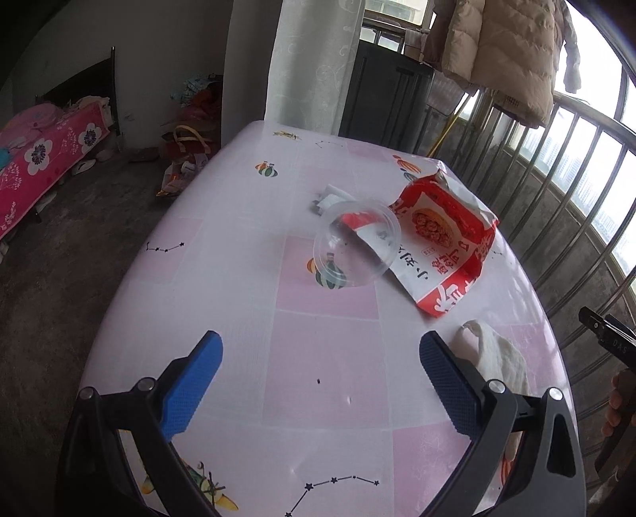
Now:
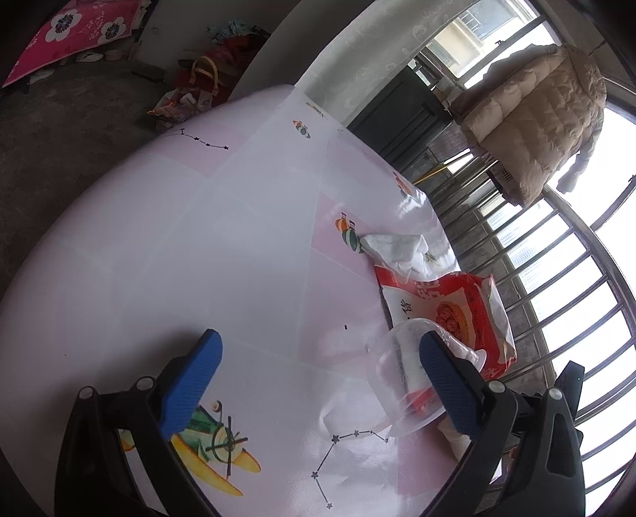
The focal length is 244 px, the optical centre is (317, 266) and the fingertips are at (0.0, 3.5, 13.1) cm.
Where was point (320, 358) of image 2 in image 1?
[286, 418]
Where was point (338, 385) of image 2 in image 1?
[311, 439]
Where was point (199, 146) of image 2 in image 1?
[160, 255]
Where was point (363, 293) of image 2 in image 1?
[343, 335]
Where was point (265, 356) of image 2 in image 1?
[232, 426]
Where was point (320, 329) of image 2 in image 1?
[286, 391]
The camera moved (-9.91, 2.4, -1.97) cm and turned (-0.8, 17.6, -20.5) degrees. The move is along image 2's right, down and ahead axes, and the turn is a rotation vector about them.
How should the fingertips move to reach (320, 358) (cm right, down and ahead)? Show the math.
Match in image 1: (286, 418)
Lens distortion: too large to triangulate
Depth: about 14.7 cm
Right of the camera: about 0.2 cm
Down from the camera: about 5.8 cm
Offset = (right, down, depth) - fingertips = (0.2, 5.8, 14.7) - (0.0, 3.5, 13.1) = (0.2, 2.3, 1.6) cm
Is that point where the fingertips would close? no
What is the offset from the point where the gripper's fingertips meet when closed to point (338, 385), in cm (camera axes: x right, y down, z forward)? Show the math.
Match in image 1: (311, 439)
Lens distortion: too large to triangulate
Depth: about 14.4 cm
Right of the camera: about 1.4 cm
Down from the camera: about 7.7 cm
Offset = (right, down, depth) - fingertips = (1.4, 7.7, 14.4) - (0.0, 3.5, 13.1) = (1.4, 4.2, 1.3) cm
Is that point where the fingertips would close? no
